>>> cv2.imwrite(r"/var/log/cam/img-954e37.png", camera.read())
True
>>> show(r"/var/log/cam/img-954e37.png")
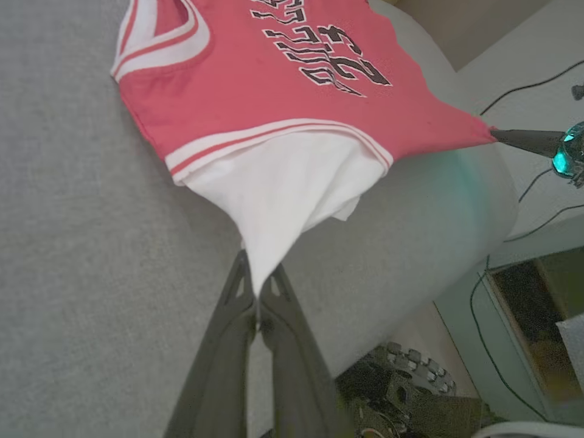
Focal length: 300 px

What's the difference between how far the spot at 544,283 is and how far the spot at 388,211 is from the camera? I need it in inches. 19.2 inches
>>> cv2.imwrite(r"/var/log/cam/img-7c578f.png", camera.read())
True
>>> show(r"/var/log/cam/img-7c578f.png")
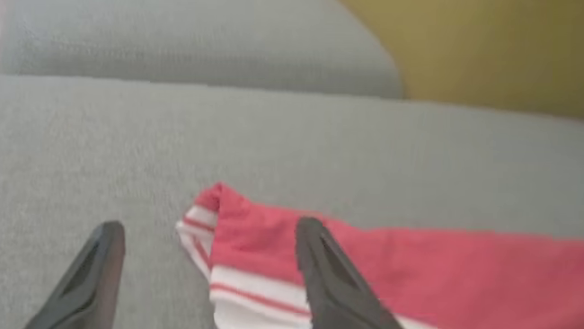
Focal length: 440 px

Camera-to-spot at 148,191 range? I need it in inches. 9.9 inches
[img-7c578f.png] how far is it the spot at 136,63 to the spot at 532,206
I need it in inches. 16.4 inches
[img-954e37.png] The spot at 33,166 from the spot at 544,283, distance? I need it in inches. 40.5 inches
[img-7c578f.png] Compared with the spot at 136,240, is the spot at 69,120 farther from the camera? yep
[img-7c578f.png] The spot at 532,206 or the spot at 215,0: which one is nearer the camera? the spot at 532,206
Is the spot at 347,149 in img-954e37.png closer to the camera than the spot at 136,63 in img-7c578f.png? yep
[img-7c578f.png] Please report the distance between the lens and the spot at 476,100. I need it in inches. 27.3 inches
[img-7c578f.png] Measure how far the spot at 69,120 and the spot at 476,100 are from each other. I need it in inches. 22.9 inches
